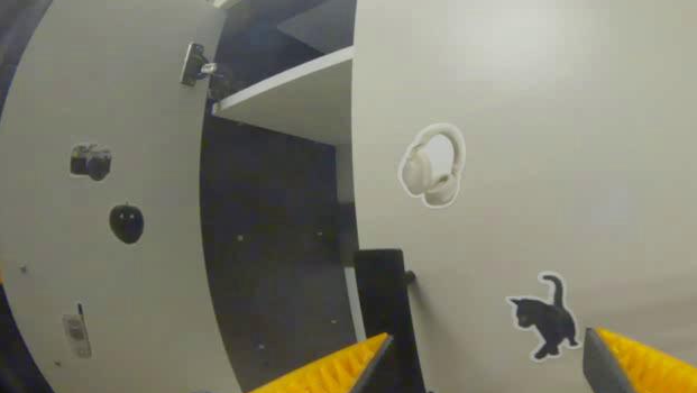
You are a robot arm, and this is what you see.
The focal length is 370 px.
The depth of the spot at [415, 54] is 8.5 inches.
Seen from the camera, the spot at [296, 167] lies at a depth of 19.5 inches.
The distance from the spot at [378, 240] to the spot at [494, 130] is 4.1 inches.
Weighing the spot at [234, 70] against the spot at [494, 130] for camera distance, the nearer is the spot at [494, 130].
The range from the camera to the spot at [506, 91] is 7.1 inches.
